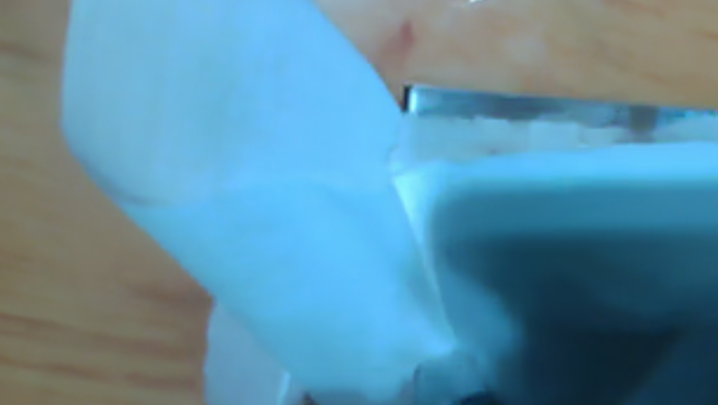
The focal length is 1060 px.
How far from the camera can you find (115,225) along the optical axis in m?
0.305

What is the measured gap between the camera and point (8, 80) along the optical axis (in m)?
0.300

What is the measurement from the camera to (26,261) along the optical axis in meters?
0.308

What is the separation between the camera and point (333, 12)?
29.0 centimetres

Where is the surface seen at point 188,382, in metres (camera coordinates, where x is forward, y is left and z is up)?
(0.311, 0.049, -0.051)

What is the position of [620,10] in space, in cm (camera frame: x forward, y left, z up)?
(28.3, -7.2, 5.2)

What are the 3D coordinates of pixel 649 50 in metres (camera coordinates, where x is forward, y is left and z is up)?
(0.284, -0.079, 0.042)

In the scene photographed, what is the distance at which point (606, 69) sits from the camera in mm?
286

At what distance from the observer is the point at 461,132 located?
0.923 ft

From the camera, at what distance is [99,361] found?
1.023 feet

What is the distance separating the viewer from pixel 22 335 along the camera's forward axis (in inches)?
12.29

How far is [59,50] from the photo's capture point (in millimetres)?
298
